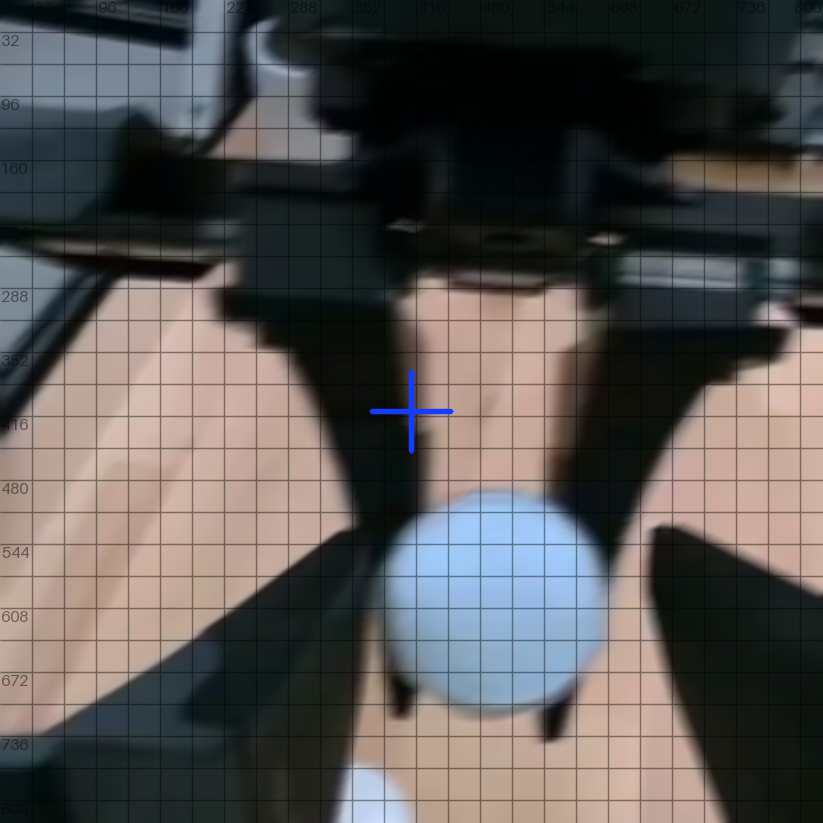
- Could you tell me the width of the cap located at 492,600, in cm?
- approximately 2.8 cm
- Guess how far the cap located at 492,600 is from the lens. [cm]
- approximately 9.3 cm
